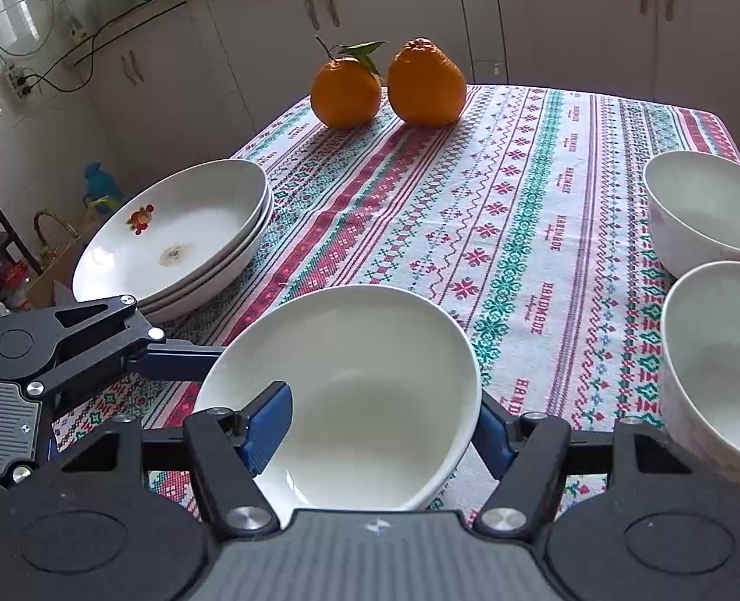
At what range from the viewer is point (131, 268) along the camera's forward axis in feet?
1.13

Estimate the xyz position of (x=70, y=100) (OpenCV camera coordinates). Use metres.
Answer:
(-1.289, -0.850, 1.383)

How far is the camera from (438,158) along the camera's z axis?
374 mm

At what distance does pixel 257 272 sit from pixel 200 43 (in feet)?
4.09

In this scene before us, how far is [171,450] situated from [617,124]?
1.518 feet

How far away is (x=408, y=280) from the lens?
0.28 metres

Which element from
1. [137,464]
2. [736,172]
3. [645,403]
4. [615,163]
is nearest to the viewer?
[137,464]

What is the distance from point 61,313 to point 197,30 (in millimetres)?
1343

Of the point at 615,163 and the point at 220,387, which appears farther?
the point at 615,163

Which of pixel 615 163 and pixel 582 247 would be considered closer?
pixel 582 247

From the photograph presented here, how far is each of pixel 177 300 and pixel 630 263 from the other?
292mm

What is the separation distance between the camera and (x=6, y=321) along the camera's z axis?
0.476ft

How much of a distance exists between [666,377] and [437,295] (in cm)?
14.8

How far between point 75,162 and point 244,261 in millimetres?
1786

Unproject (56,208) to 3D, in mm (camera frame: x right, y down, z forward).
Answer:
(-1327, -381, 1450)

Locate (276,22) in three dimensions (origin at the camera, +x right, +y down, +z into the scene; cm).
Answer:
(-27.0, -78.5, 102.8)

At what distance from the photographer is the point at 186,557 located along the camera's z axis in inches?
1.81

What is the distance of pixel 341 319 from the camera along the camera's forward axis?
0.573 feet

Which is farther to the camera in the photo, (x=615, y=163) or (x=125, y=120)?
(x=125, y=120)

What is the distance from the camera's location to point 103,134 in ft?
5.21

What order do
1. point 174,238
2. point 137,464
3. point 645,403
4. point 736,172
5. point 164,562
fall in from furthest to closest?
point 174,238, point 736,172, point 645,403, point 137,464, point 164,562

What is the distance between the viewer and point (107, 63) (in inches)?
51.18

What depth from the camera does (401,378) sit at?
6.40 inches
